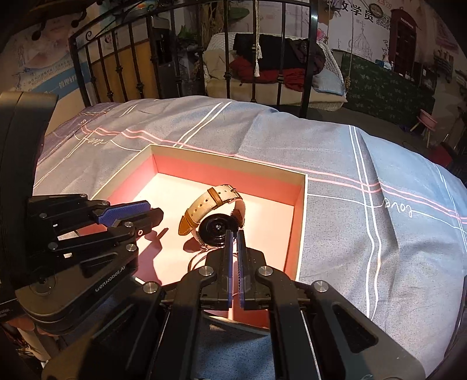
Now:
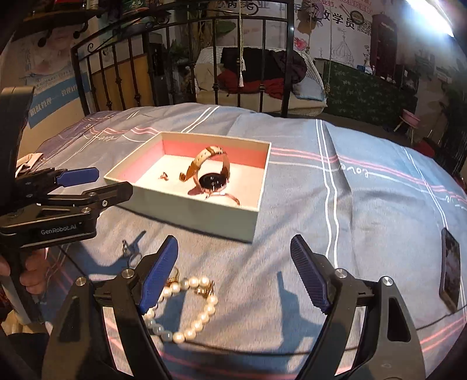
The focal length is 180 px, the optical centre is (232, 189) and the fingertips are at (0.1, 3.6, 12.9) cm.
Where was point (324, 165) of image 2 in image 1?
[365, 197]
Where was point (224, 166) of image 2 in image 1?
[236, 207]
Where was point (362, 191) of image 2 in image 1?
[409, 244]
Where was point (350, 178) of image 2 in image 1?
[396, 222]
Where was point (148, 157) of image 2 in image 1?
[137, 176]
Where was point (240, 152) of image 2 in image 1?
[263, 183]
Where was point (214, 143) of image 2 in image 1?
[225, 168]
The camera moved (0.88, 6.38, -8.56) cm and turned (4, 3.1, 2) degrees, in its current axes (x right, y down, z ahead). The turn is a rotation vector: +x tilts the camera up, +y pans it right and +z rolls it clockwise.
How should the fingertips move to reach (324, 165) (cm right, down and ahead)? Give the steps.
Match in image 1: (365, 197)
Lens distortion: too large to triangulate
Depth: about 29.7 cm
Right of the camera: about 16.8 cm
Down from the camera: about -4.4 cm
From the fingertips = (right, down, depth) - fingertips = (16.8, -4.4, 29.7) - (0.1, 3.6, 12.9) = (16.7, -8.0, 16.8) cm
Is that point where the fingertips would close? no
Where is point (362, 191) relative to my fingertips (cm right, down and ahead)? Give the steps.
Match in image 1: (409, 244)
Lens distortion: too large to triangulate
Depth: about 22.1 cm
Right of the camera: about 19.8 cm
Down from the camera: about 0.3 cm
From the fingertips = (right, down, depth) - fingertips = (19.8, 0.3, 22.1) - (0.1, 3.6, 12.9) = (19.7, -3.3, 9.2) cm
Is that point where the fingertips would close? no
